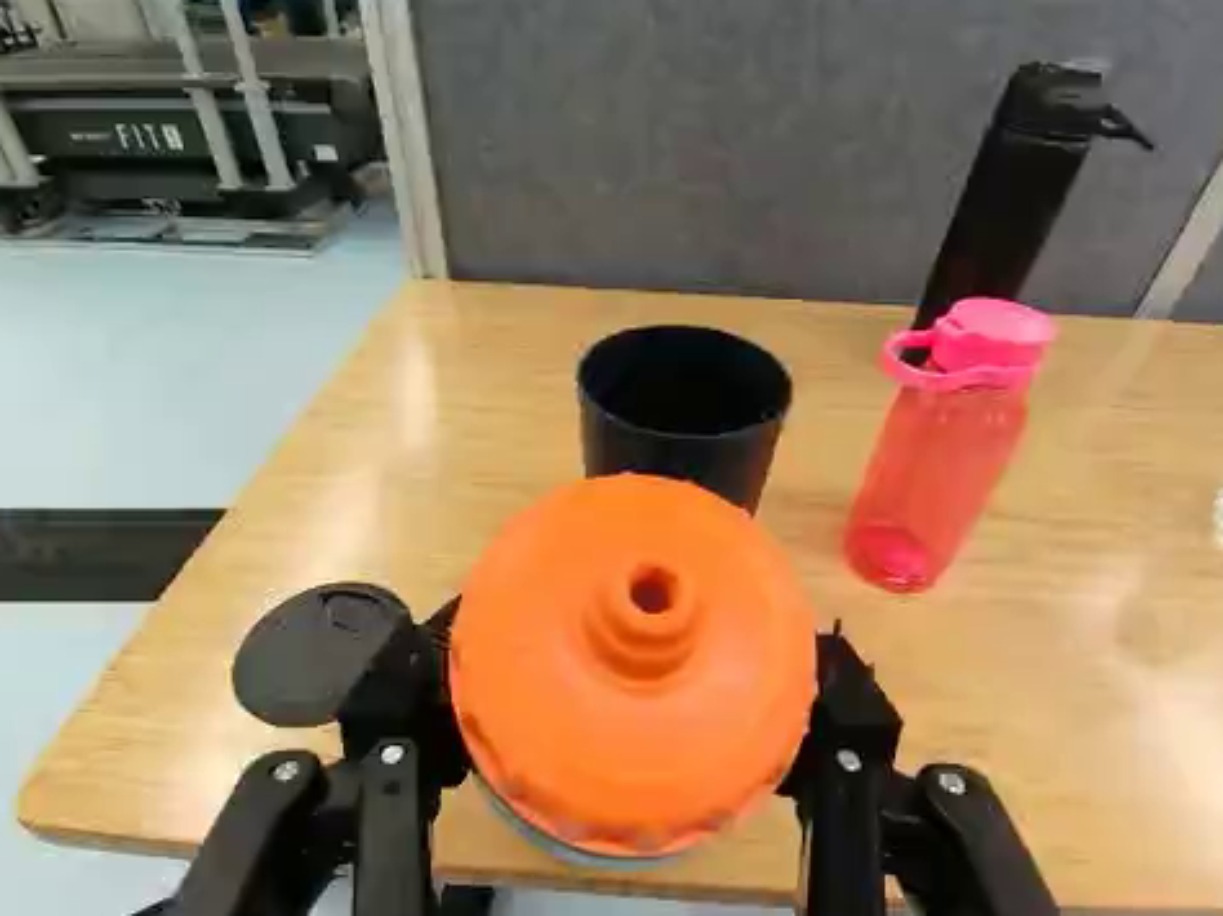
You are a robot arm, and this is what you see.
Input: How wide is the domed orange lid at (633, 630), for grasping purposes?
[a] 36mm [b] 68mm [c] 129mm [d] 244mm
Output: [b] 68mm
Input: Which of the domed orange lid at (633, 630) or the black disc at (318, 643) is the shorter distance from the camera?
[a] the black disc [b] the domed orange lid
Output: [b] the domed orange lid
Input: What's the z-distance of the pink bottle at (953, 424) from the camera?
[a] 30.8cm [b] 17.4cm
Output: [a] 30.8cm
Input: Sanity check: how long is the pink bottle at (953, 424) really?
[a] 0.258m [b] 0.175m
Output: [b] 0.175m
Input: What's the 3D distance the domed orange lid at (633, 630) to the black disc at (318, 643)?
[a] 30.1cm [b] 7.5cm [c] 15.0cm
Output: [a] 30.1cm
